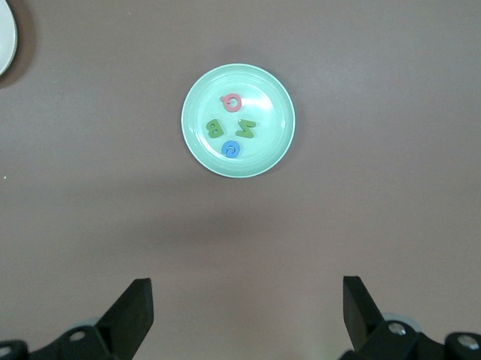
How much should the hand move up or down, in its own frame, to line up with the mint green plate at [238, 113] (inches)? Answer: The TCP, moving up or down in the gripper's frame to center on the mint green plate at [238, 113], needs to go 4.1 in up.
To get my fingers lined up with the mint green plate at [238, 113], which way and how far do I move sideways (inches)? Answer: For the mint green plate at [238, 113]: 1.6 in left.
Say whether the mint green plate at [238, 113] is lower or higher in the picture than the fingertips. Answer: The mint green plate at [238, 113] is higher in the picture.
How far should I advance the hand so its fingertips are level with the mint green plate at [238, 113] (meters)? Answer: It's 0.434 m.
